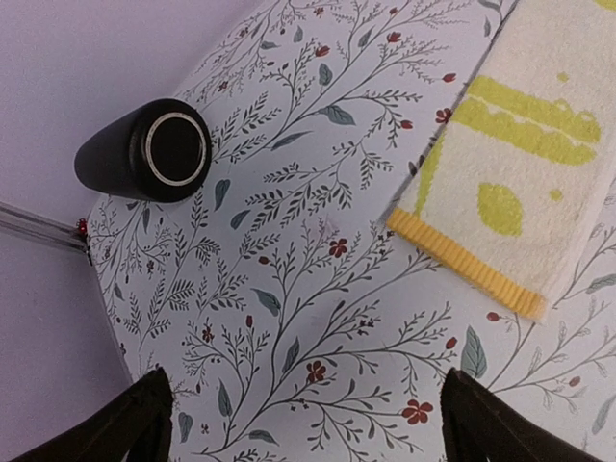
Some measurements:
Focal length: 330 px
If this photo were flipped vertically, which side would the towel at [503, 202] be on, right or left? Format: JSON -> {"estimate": "right"}
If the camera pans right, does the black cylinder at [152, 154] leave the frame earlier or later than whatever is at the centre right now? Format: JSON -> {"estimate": "earlier"}
